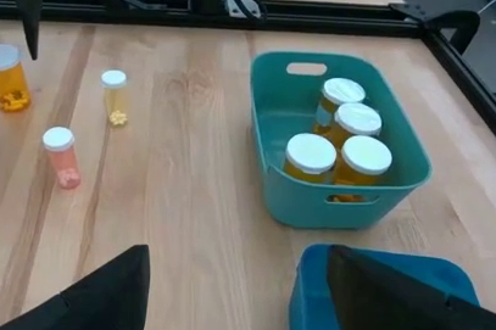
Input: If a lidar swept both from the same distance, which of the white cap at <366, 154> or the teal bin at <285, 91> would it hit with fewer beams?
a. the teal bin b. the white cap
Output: b
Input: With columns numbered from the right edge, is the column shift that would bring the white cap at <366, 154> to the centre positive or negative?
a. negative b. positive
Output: b
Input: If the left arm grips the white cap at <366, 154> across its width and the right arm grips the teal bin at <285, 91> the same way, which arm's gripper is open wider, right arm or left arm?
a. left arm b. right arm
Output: b
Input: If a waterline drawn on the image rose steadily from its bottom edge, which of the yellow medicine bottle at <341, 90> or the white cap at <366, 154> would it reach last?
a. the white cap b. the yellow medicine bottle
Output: b
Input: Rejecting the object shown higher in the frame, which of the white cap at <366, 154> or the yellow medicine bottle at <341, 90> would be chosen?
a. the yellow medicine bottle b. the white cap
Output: b
